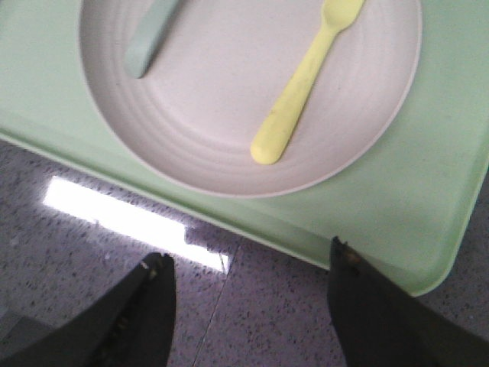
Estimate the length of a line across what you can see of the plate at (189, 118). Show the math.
Real span ≈ 20.2 cm
Opposite edges: (92, 99), (404, 99)
Span in pixels = 404 - 92 = 312 px
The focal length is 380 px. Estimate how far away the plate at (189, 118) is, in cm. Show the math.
Depth = focal length × real span / span in pixels = 380 × 20.2 / 312 = 24.6 cm
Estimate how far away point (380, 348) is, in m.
0.072
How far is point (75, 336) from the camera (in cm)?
7.1
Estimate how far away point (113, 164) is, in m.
0.270
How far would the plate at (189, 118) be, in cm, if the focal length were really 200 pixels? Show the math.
Depth = focal length × real span / span in pixels = 200 × 20.2 / 312 = 12.9 cm
